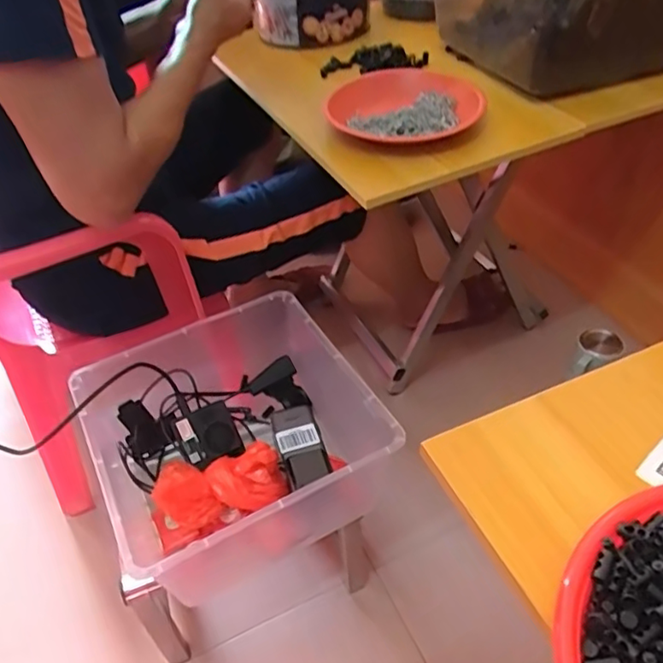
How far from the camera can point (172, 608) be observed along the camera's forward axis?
2.678 feet

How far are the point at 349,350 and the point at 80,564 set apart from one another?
658 mm

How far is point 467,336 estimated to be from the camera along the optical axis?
4.110ft

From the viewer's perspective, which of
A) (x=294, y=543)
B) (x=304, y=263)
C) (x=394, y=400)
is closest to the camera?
(x=294, y=543)

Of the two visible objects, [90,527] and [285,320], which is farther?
[90,527]

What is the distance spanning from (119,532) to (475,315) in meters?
0.879

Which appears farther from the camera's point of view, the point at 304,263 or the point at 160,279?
the point at 304,263

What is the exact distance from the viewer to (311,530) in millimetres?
681

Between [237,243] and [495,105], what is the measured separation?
383 millimetres

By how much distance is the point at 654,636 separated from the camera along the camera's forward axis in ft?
1.054

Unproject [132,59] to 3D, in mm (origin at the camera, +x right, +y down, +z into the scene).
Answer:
(-291, -398, 877)

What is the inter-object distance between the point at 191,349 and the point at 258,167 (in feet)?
1.662

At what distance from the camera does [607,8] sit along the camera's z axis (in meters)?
0.725

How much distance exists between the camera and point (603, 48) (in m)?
0.768

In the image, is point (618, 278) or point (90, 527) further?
point (618, 278)

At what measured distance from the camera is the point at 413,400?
1.163 metres

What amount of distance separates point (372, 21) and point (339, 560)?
0.896 metres

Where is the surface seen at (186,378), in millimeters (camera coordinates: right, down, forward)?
(-191, 63, 793)

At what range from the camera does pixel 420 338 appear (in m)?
1.103

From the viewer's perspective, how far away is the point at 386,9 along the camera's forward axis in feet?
3.676

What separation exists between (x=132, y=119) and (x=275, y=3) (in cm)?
55.0

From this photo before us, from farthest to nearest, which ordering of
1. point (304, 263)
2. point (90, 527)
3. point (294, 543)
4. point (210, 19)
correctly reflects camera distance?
point (304, 263) > point (90, 527) > point (210, 19) > point (294, 543)

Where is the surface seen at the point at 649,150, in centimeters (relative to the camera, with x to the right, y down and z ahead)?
(56.6, -32.1, 106.8)
